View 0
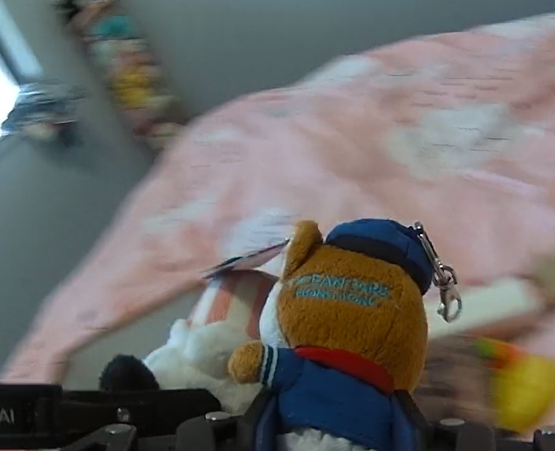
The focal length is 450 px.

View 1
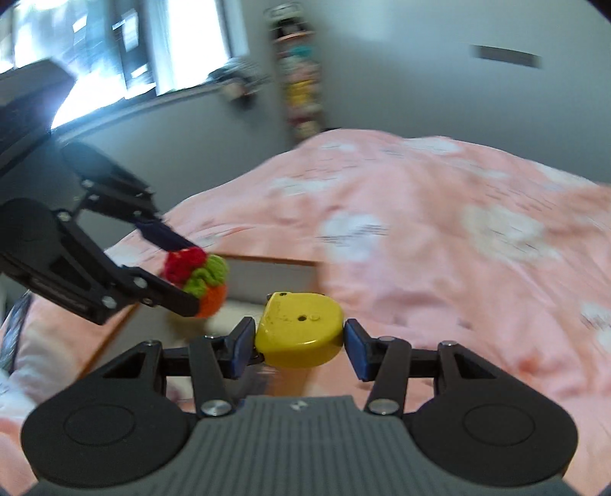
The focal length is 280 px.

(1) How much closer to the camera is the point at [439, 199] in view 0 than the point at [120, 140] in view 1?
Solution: 25.4 inches
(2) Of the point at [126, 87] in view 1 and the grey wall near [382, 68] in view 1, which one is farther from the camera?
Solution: the grey wall near [382, 68] in view 1
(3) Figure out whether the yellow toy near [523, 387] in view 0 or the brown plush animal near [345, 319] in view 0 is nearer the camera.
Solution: the brown plush animal
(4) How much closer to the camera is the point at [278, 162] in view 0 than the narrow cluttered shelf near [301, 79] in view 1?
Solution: 44.5 inches
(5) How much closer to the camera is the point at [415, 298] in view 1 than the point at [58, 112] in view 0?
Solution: 53.1 inches
